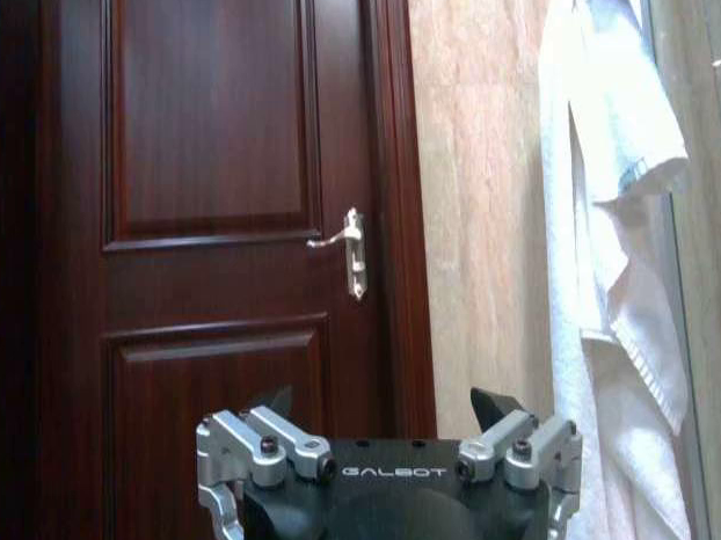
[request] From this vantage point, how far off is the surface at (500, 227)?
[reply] Roughly 745 millimeters from the viewpoint.
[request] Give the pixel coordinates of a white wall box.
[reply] I don't see the white wall box anywhere in the frame.
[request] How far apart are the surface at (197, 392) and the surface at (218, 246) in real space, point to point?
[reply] They're about 216 millimeters apart.
